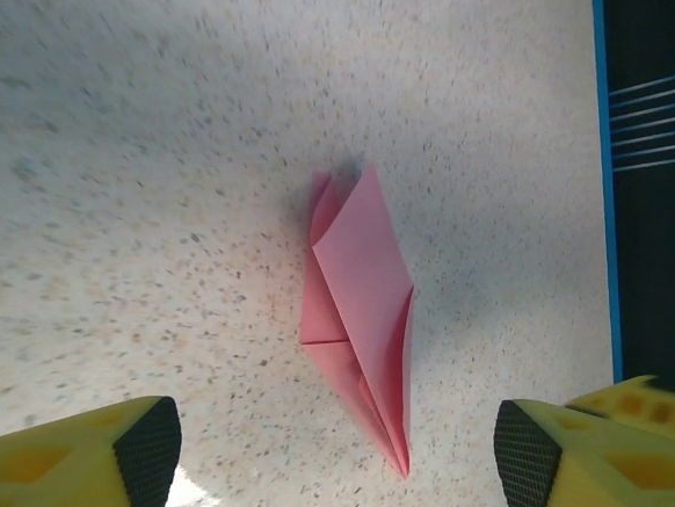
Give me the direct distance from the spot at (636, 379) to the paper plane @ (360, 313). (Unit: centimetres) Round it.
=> 15cm
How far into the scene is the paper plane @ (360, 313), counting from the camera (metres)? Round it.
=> 0.28m
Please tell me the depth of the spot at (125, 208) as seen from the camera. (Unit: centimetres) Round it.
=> 19cm
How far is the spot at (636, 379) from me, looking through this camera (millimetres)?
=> 214mm
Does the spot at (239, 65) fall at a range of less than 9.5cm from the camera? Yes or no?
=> no
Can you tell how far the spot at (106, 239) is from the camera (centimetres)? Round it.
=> 19cm
